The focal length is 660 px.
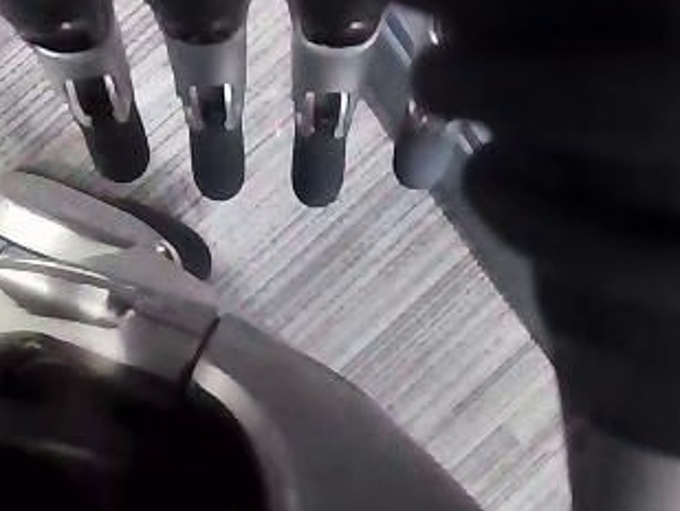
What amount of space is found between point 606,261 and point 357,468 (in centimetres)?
6.1

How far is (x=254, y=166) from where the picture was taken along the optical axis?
0.59 m

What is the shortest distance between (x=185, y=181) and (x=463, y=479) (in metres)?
0.40

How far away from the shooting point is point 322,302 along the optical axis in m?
0.61

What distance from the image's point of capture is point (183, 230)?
57.3cm

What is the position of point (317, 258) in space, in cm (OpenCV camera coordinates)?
(-2.0, 0.4, 60.8)

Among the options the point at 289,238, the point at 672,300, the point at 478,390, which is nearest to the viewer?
the point at 672,300

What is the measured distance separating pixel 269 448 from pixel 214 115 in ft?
0.28

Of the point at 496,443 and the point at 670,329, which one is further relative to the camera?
the point at 496,443

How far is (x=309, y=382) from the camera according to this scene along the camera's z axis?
0.466ft

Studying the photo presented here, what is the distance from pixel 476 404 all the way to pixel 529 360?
0.07 metres

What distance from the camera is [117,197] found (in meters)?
0.56

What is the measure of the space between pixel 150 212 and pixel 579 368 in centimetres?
52.1

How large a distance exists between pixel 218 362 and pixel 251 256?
17.75 inches

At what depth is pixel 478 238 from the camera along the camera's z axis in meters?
0.63

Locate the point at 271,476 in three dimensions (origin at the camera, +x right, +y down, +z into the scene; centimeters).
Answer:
(-1.1, 3.7, 10.6)

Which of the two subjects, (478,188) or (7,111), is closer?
(478,188)

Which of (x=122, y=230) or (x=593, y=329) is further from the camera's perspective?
(x=122, y=230)

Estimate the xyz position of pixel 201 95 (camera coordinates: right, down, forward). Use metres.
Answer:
(-0.032, -0.036, 0.156)

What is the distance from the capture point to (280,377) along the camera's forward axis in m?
0.14

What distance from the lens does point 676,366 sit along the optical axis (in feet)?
0.24

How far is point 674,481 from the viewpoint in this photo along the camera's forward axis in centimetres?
8.2

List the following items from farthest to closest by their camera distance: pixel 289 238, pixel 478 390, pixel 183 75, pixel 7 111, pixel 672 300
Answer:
pixel 478 390 → pixel 289 238 → pixel 7 111 → pixel 183 75 → pixel 672 300
